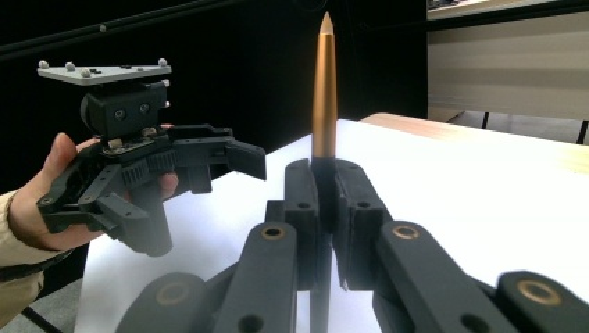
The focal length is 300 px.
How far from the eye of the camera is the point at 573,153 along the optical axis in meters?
0.369

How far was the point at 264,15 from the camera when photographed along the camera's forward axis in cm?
134.5

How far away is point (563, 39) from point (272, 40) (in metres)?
1.137

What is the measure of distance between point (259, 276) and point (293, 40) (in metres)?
1.529

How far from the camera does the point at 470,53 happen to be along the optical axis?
1.416 metres

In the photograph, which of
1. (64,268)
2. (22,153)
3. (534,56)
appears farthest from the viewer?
(64,268)

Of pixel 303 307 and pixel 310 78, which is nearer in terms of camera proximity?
pixel 303 307

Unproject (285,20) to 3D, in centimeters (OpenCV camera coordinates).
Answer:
(-4.0, -68.2, 140.5)

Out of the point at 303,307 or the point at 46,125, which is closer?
the point at 303,307

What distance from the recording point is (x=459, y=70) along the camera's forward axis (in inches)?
58.76

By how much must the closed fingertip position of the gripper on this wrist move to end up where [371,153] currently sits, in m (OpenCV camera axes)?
(0.110, -0.026, 0.350)

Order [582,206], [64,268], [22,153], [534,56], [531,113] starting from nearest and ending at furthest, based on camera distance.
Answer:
[582,206] < [22,153] < [534,56] < [531,113] < [64,268]

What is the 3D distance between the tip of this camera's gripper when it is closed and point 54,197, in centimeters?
16.1

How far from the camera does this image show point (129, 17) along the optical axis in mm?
1041

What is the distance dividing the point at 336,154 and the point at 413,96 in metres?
1.014

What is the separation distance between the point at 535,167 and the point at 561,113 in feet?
4.026

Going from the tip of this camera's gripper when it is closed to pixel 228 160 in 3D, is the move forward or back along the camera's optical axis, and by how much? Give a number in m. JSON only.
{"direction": "forward", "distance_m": 0.133}

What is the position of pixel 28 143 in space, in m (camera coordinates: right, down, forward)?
(-0.895, -0.075, 1.009)

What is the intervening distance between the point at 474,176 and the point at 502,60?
128.9 cm

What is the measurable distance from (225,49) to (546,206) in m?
1.241

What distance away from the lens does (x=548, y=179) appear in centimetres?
31.4

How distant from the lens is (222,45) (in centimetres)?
126.0

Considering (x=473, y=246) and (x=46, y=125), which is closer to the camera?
(x=473, y=246)

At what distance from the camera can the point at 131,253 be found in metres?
0.396

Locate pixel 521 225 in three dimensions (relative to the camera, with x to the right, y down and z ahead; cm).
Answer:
(20.5, 5.4, 27.0)

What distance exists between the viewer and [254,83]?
138.2 cm

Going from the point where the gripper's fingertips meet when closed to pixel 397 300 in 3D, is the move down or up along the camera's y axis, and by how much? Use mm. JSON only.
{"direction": "down", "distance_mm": 23}
